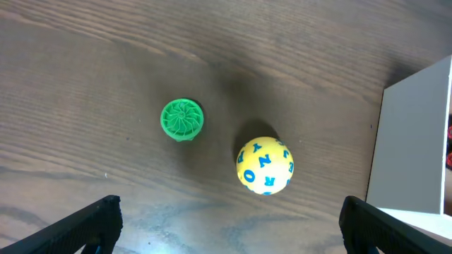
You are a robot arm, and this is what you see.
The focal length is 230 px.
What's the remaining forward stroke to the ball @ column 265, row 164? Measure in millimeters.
127

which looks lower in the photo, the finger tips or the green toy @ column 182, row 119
the finger tips

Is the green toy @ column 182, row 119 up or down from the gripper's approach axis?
down

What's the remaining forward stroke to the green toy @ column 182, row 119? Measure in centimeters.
18.2

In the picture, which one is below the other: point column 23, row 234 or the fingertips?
point column 23, row 234

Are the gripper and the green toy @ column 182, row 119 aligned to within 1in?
no

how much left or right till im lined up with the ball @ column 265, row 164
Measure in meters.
0.039 to the right

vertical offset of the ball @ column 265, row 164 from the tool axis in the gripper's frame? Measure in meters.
0.068 down

